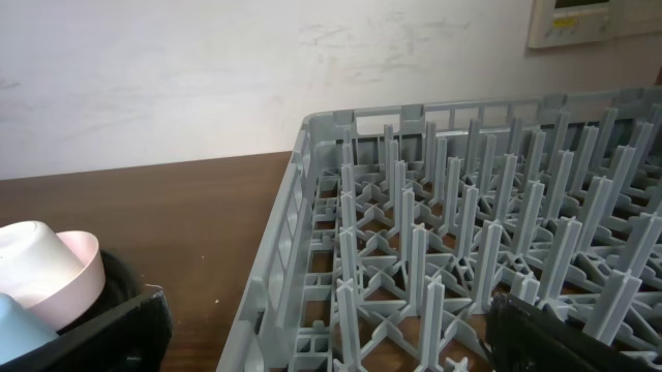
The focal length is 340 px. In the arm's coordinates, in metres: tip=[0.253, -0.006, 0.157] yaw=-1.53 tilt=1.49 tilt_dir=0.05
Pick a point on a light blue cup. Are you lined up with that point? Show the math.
Light blue cup: at (26, 332)
Going straight down, the gripper lands: below the image
Gap right in the image ≈ -0.222 m
Gap up in the image ≈ 0.084 m
Image right, in the arm's axes = (cos(yaw), sin(yaw)) = (cos(-1.53), sin(-1.53)) = (0.041, -0.999)
Image up, in the arm's axes = (-sin(yaw), cos(yaw)) = (0.999, 0.041)
Move = gap right × image right + gap up × image up = -0.222 × (0.041, -0.999) + 0.084 × (0.999, 0.041) = (0.075, 0.225) m
New position = tip + move = (0.253, -0.006) + (0.075, 0.225) = (0.328, 0.219) m
Length of the move = √(0.075² + 0.225²) = 0.237 m
Lined up (within 0.02 m)? 0.237 ≥ 0.02, so no
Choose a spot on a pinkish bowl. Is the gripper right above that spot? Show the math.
Pinkish bowl: at (63, 306)
Going straight down, the gripper lands: below the image
Gap right in the image ≈ -0.248 m
Gap up in the image ≈ 0.133 m
Image right, in the arm's axes = (cos(yaw), sin(yaw)) = (cos(-1.53), sin(-1.53)) = (0.041, -0.999)
Image up, in the arm's axes = (-sin(yaw), cos(yaw)) = (0.999, 0.041)
Move = gap right × image right + gap up × image up = -0.248 × (0.041, -0.999) + 0.133 × (0.999, 0.041) = (0.123, 0.253) m
New position = tip + move = (0.253, -0.006) + (0.123, 0.253) = (0.376, 0.247) m
Length of the move = √(0.123² + 0.253²) = 0.281 m
Lined up (within 0.02 m)? 0.281 ≥ 0.02, so no
